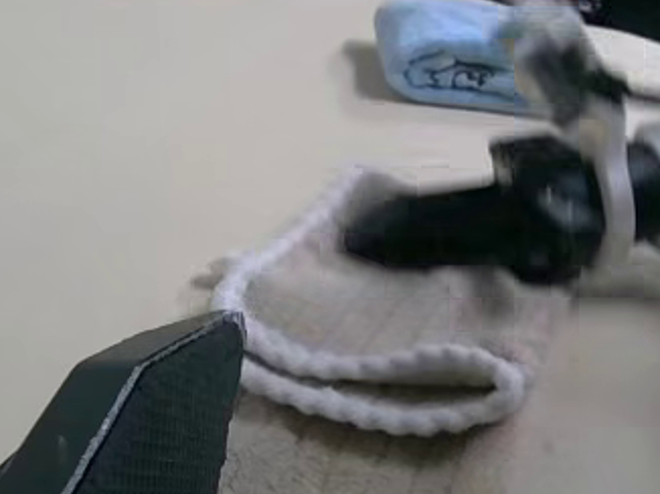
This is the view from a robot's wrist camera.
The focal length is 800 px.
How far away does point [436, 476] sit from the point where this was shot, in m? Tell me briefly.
Point [436, 476] has a depth from the camera of 0.244 m.
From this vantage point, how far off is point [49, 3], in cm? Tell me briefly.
The estimated depth of point [49, 3] from the camera is 62.5 cm.
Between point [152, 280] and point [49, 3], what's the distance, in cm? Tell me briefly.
The 3D distance between point [152, 280] and point [49, 3] comes to 38.2 cm.
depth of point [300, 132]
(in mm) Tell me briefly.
Along the camera's viewing axis, point [300, 132] is 470 mm out.
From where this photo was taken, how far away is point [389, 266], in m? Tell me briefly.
The distance from the camera to point [389, 266] is 0.309 m.
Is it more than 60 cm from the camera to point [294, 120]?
no
